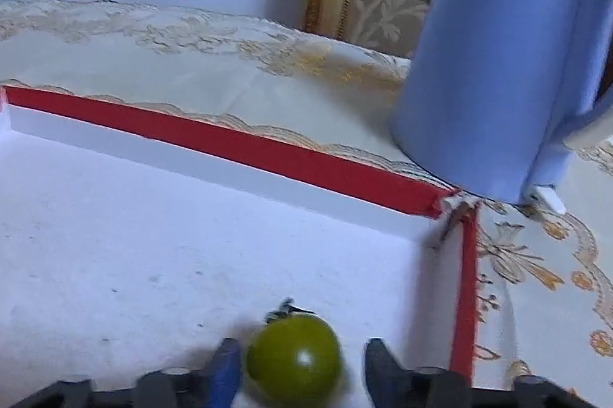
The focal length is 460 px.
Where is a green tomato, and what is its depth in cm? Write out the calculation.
Position in the image: (295, 355)
Endpoints: (270, 401), (324, 320)
Size in pixels = √((324 - 270)² + (401 - 320)²) = 97 px
Real size ≈ 3.4 cm
Depth = focal length × real size / size in pixels = 460 × 3.4 / 97 = 16.1 cm
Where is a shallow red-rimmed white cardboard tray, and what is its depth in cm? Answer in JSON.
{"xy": [72, 235], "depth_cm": 21.6}
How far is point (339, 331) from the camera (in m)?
0.197
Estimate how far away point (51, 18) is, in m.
0.513
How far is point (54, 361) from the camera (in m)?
0.163
